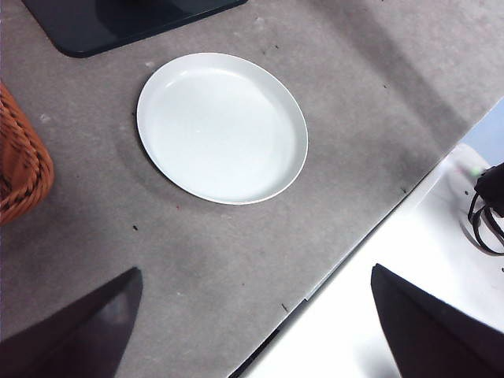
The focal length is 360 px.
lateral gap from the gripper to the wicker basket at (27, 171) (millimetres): 168 left
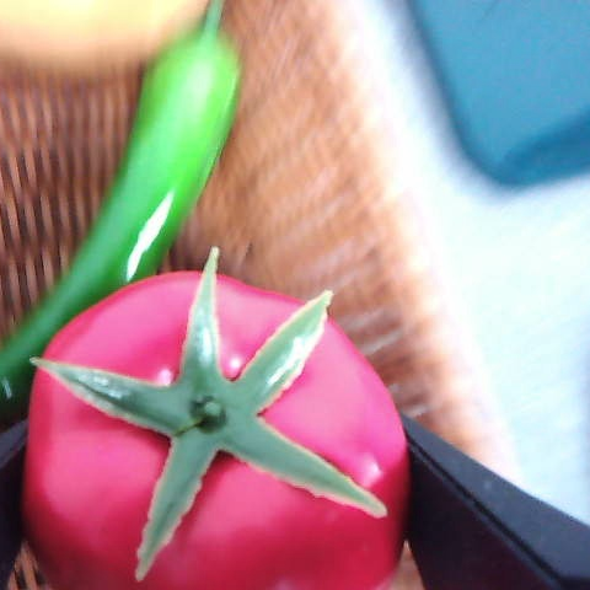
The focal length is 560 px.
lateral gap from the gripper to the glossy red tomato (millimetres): 5 right
